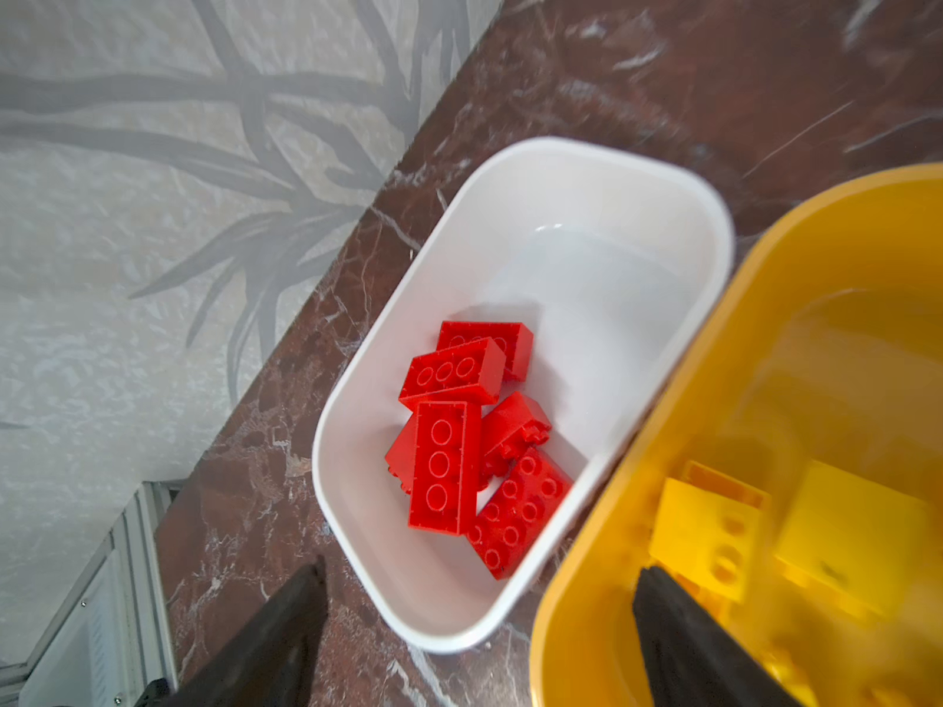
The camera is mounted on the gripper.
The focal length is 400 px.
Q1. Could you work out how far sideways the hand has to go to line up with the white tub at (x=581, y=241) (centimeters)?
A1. Right: 7.5 centimeters

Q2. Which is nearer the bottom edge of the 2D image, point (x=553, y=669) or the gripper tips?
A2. Point (x=553, y=669)

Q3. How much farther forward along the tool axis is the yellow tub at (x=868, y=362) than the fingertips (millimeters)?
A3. 92 millimeters

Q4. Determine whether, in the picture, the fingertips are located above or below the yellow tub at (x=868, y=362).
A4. Below

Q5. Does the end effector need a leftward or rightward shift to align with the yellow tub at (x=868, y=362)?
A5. Right

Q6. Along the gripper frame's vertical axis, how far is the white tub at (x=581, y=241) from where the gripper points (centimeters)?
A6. Up: 3.1 centimeters

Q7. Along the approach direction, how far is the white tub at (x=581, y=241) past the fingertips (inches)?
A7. 8.2 inches

